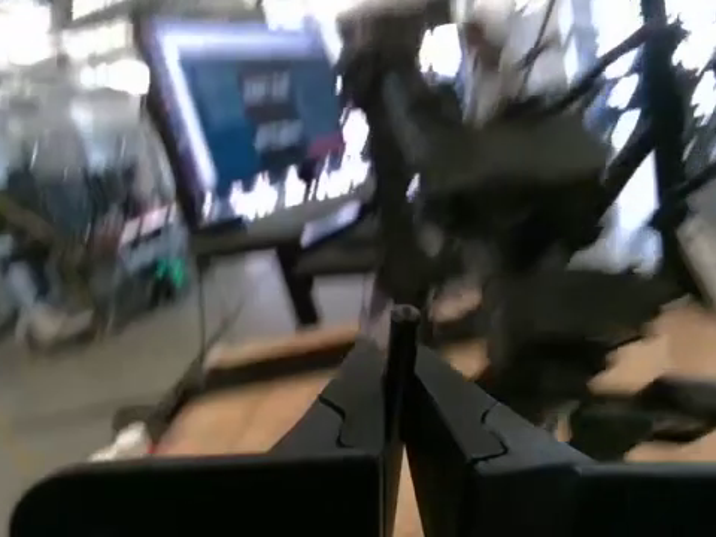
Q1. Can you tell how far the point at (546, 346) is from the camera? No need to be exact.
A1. Around 24 cm

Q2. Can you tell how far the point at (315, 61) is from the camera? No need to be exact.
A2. Around 150 cm

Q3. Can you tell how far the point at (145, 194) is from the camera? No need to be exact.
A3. Around 495 cm

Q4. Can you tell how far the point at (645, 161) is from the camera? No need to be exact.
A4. Around 61 cm

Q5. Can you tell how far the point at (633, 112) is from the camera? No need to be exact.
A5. Around 60 cm

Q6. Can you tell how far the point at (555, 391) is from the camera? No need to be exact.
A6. Around 24 cm

